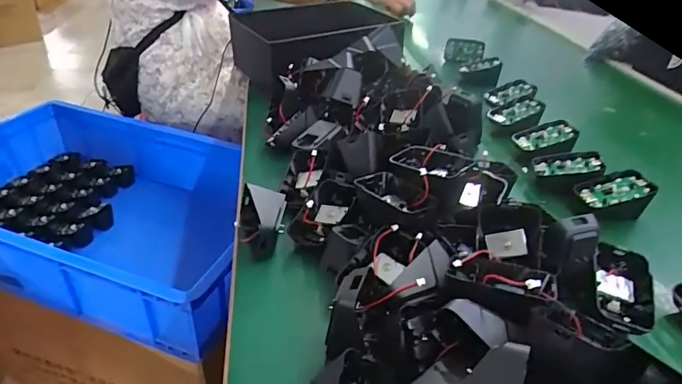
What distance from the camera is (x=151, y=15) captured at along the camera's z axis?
1004mm

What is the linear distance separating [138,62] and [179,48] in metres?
0.098

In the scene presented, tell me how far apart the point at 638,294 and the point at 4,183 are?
111.7cm

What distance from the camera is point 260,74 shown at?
0.737 m

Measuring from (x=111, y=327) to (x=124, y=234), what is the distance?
1.327 ft

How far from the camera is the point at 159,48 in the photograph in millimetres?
1060

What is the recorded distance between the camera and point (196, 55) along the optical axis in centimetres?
109.6

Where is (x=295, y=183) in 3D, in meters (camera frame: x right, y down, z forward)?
(-0.047, -0.009, 0.485)

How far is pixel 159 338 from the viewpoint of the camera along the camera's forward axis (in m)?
0.676

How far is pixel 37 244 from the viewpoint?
659 millimetres

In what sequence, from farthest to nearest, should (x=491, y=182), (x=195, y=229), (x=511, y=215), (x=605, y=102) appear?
(x=195, y=229) > (x=605, y=102) > (x=491, y=182) > (x=511, y=215)

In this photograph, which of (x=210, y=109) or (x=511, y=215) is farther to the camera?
(x=210, y=109)

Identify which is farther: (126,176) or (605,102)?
(126,176)

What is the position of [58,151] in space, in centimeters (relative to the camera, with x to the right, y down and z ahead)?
(-64.1, -9.2, 106.3)

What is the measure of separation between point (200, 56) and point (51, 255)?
0.614 meters

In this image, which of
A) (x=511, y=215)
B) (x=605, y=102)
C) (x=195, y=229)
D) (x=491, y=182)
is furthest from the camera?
(x=195, y=229)

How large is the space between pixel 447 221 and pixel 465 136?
15.3 centimetres

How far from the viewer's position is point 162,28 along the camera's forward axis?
101.4 cm

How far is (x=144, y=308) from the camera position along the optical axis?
0.647 meters

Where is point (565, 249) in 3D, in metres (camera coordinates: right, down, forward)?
(0.168, 0.043, 0.351)

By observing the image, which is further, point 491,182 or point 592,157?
point 592,157

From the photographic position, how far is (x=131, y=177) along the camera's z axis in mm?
1015

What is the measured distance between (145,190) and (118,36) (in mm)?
358
